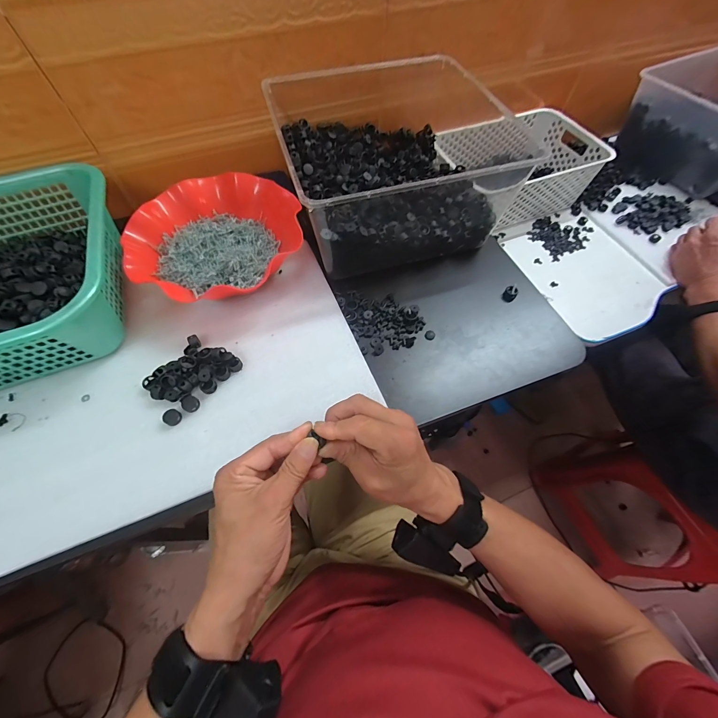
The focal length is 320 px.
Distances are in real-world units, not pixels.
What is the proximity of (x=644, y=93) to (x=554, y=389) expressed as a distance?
937 mm

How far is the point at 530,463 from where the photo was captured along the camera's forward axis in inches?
40.61

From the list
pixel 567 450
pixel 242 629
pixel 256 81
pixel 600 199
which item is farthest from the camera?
pixel 567 450

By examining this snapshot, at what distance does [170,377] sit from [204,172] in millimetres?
403

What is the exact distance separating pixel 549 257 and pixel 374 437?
23.56 inches

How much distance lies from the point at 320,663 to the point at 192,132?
0.712 meters

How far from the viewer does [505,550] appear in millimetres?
303

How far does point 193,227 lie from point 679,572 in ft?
3.792

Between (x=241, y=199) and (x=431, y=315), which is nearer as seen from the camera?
(x=431, y=315)

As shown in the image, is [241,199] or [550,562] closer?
[550,562]

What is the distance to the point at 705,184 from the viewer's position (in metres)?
0.728

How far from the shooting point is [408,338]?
415 millimetres

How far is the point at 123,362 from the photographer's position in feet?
1.280

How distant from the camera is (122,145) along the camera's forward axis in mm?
474

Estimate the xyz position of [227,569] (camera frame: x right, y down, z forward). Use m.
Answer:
(-0.095, 0.153, 0.232)

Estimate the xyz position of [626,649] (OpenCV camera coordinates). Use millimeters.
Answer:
(229, 249, 276)

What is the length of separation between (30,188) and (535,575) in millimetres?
765

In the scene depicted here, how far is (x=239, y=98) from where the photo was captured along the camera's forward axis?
1.594 ft

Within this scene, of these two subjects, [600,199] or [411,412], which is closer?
[411,412]

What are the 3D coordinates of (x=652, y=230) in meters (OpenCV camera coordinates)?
(0.631, -0.275, 0.680)

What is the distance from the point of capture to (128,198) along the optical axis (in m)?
0.526

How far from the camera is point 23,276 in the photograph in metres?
0.387

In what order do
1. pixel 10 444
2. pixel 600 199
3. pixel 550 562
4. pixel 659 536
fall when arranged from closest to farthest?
1. pixel 550 562
2. pixel 10 444
3. pixel 600 199
4. pixel 659 536
